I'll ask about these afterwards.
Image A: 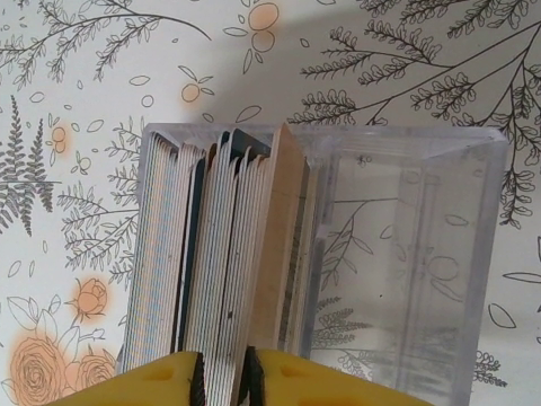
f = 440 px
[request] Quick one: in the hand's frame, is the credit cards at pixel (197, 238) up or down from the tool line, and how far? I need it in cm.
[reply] up: 1.7
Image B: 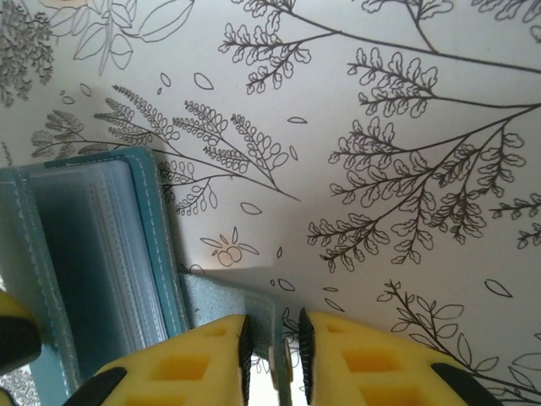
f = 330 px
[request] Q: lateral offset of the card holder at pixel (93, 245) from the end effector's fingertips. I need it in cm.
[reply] left: 5.0
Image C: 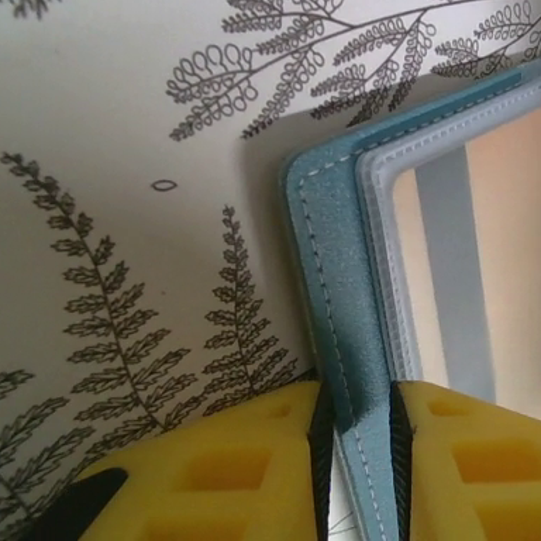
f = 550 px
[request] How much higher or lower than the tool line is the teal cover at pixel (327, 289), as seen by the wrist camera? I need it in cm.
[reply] up: 2.2
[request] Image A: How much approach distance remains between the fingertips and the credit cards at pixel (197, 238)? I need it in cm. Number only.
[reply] 2.7
